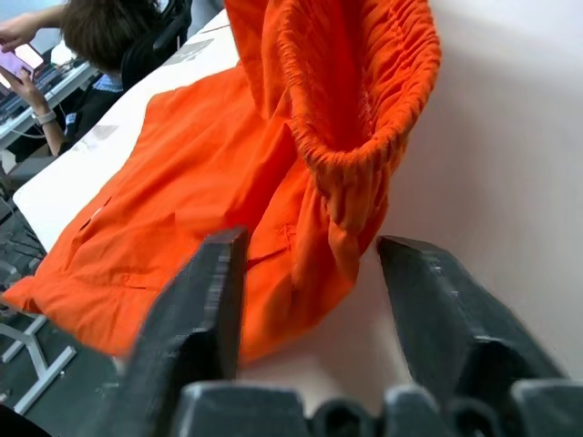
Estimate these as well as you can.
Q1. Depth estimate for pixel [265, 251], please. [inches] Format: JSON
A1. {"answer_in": 5.0}

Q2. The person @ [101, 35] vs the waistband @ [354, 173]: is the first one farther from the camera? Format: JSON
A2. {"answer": true}

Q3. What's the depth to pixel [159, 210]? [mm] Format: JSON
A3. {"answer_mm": 197}

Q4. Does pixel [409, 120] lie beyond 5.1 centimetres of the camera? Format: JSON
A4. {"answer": true}

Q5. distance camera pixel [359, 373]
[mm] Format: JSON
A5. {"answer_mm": 116}

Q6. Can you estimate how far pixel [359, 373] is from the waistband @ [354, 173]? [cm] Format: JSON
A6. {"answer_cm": 7.7}

